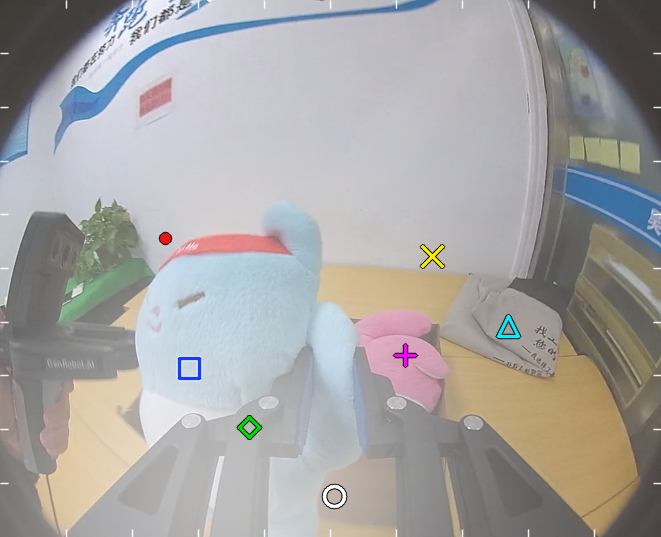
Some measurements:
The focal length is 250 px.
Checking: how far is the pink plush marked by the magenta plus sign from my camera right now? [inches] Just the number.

12.5

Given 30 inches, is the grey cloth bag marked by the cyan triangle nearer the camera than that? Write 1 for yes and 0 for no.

1

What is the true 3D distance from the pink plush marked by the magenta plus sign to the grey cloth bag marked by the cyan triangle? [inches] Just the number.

13.2

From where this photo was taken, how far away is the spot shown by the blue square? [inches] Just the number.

3.4

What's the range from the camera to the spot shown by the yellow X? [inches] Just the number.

30.8

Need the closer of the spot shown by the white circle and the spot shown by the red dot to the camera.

spot shown by the white circle

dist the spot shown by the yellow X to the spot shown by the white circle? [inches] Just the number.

28.6

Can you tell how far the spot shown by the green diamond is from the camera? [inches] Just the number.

2.5

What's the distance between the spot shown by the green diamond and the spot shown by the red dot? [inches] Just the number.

46.6

